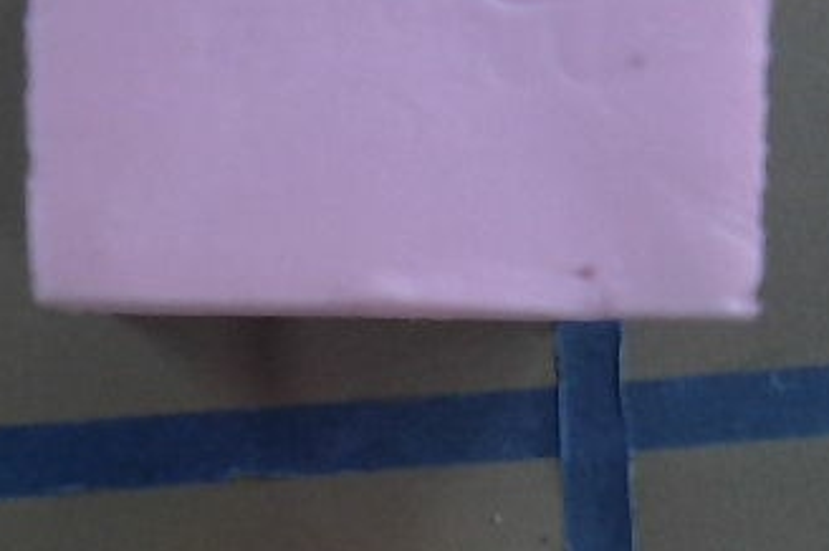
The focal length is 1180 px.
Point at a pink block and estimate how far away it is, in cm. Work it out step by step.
Pixel: (370, 61)
Edge pixels: (31, 64), (764, 64)
Apparent span = 764 - 31 = 733 px
Actual span ≈ 6.1 cm
Distance from the camera = focal length × actual span / apparent span = 1180 × 6.1 / 733 = 9.8 cm
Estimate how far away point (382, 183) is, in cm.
9.8
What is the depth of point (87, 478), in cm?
15.7
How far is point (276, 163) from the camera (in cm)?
9.7
